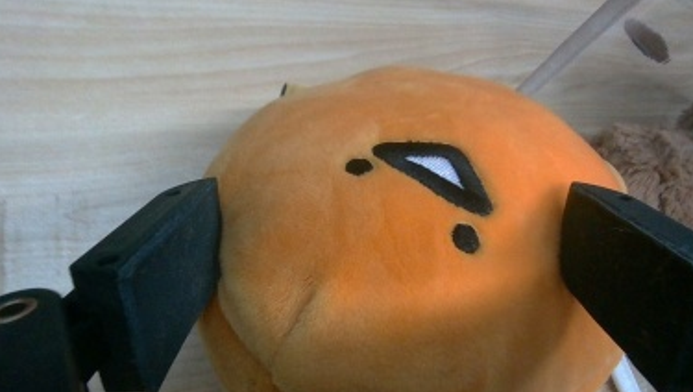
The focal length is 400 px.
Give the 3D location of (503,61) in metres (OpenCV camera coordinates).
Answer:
(0.110, -0.094, 0.277)

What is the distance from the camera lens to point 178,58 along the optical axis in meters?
0.196

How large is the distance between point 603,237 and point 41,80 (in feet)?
0.694

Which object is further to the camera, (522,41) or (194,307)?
(522,41)

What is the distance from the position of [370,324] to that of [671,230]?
0.058 meters

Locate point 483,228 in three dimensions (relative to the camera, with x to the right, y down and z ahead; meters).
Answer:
(0.031, 0.007, 0.091)

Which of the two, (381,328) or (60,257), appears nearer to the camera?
(381,328)

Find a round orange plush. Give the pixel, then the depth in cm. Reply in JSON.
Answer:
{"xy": [396, 280], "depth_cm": 8.4}

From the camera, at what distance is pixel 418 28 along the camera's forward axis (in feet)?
0.864

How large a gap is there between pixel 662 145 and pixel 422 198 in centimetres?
18.6

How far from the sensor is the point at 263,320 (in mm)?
85

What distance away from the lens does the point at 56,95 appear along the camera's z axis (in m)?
0.170

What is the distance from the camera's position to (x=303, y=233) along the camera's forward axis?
9.0 centimetres

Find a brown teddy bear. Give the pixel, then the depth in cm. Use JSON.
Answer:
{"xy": [664, 165], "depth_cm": 20.2}

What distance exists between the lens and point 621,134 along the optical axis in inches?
8.52

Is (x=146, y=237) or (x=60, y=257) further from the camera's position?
(x=60, y=257)

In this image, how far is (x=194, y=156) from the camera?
0.178 metres

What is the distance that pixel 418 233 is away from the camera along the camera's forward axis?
8.9cm

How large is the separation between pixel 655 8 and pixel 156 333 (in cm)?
52.5
